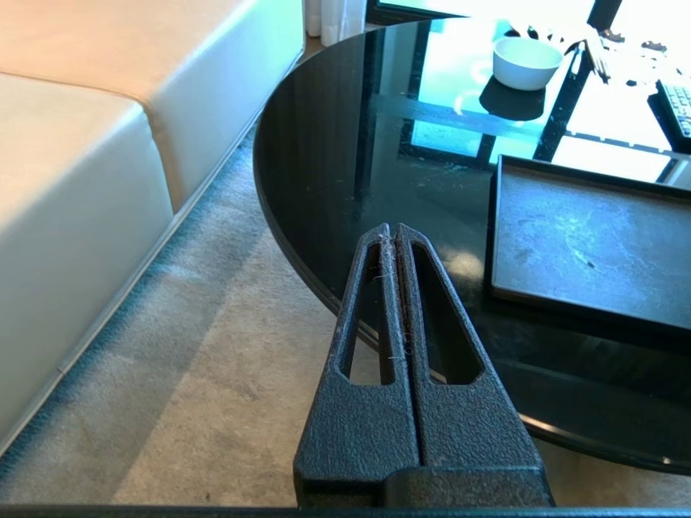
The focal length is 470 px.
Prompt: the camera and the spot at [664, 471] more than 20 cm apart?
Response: yes

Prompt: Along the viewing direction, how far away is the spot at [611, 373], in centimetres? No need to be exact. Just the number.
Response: 42

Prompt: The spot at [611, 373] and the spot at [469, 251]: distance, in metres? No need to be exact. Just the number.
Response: 0.19

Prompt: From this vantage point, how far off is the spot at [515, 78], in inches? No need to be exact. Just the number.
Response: 31

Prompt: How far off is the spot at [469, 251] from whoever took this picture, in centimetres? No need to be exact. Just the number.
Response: 53

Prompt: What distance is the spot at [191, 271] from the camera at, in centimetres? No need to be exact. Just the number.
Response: 108

